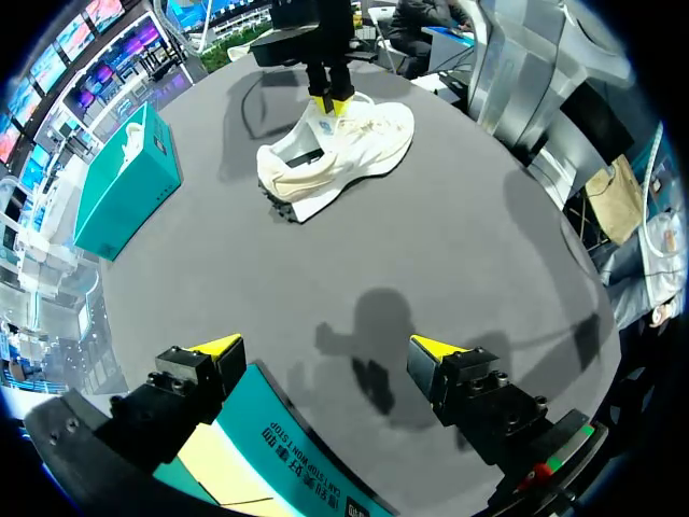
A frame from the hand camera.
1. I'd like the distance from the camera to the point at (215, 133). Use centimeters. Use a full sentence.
The depth of the point at (215, 133) is 44.3cm.
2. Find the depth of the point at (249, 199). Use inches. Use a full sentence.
The camera sees the point at (249, 199) at a depth of 14.3in.
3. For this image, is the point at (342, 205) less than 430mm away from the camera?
yep
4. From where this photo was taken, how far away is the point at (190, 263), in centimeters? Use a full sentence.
The distance from the camera to the point at (190, 263) is 34.1cm.
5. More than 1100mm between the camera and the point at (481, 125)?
nope
